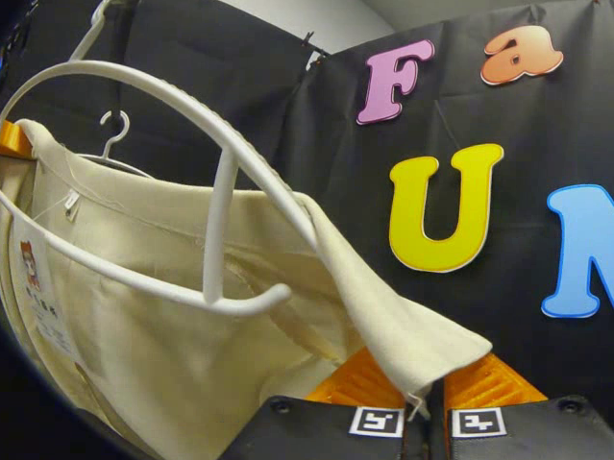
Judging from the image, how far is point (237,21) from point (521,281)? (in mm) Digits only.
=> 1479
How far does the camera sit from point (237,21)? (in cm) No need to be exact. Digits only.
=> 104
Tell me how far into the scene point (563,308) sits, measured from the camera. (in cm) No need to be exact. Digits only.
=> 45
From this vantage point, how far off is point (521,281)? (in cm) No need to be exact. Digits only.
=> 53
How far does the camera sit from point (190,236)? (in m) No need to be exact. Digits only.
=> 0.16
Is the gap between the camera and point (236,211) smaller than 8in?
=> Yes
